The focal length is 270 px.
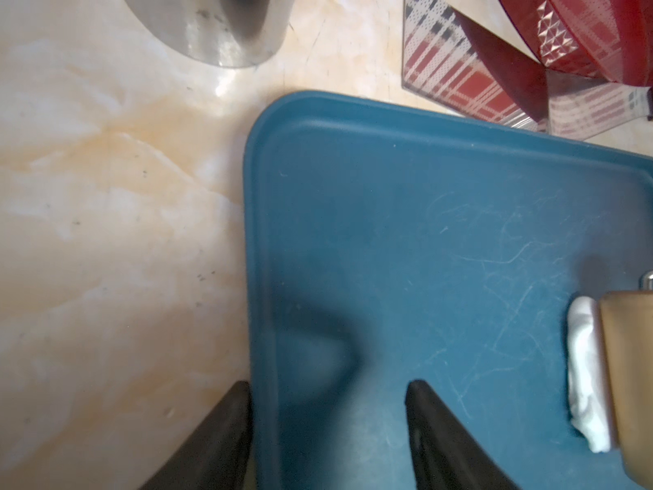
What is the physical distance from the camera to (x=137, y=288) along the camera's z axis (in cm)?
9.3

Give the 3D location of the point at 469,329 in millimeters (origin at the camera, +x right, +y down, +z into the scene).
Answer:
(73, 40, 139)

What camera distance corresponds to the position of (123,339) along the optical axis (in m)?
0.09

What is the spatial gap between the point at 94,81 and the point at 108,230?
51 millimetres

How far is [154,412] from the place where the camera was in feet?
0.29

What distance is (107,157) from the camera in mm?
95

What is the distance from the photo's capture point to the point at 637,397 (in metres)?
0.15

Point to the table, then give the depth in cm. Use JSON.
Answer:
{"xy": [81, 254], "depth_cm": 8.8}

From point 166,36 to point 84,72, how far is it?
0.03 m

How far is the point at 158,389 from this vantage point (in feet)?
0.30

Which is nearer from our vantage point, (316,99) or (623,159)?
(316,99)

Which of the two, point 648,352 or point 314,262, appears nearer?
point 314,262

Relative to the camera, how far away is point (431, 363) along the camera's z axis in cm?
12.8

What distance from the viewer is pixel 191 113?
0.11 meters

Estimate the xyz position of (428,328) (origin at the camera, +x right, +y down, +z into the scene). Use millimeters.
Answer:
(48, 37, 130)

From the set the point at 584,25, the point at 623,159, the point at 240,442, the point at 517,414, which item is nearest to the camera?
the point at 240,442

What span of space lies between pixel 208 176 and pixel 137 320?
0.175 ft

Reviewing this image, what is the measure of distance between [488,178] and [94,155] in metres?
0.19
